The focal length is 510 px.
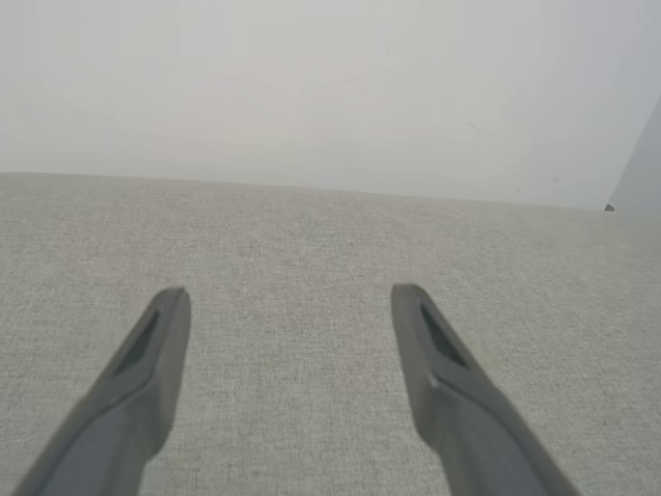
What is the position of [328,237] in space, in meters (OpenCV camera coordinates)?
(-0.002, -0.008, 0.386)

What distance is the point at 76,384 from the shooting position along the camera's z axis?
23.8 cm

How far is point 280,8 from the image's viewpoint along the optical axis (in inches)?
23.17

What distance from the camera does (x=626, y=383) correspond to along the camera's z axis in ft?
0.960

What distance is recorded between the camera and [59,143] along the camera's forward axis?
2.056 ft

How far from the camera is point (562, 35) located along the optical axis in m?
0.659

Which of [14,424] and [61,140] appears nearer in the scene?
[14,424]

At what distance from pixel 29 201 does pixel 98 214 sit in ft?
0.212

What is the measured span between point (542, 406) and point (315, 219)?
0.215 meters

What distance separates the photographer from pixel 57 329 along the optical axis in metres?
0.267

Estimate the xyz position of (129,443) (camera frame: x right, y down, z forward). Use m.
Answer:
(-0.030, 0.029, 0.073)

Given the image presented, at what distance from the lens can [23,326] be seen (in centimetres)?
26.6

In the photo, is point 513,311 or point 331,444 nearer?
point 331,444

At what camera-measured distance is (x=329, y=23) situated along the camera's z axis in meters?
0.606

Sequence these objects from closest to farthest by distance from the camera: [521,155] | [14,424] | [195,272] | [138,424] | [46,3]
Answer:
[138,424]
[14,424]
[195,272]
[46,3]
[521,155]

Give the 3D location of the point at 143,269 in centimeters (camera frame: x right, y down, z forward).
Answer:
(-12.0, 1.4, 32.1)

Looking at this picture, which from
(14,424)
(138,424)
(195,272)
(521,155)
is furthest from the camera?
(521,155)

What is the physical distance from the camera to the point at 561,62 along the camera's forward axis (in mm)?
677

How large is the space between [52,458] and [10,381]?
0.692 ft

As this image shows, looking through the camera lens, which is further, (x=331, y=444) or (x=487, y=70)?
(x=487, y=70)

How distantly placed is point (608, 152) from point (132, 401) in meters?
0.827

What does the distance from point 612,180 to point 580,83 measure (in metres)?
0.174

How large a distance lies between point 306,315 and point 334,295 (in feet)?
0.092
